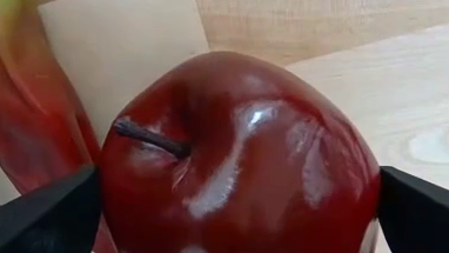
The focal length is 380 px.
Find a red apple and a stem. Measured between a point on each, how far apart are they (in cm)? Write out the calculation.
Red apple: at (239, 168), depth ≈ 8.5 cm
Stem: at (127, 127), depth ≈ 9.7 cm
Gap in the image plane ≈ 2.9 cm
Depth gap = 9.7 − 8.5 = 1.2 cm
Distance = √(gap in the image plane² + depth gap²) = √(2.9² + 1.2²) = 3.1 cm
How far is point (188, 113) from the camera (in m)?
0.094
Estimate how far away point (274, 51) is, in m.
0.142
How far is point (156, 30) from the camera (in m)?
0.137
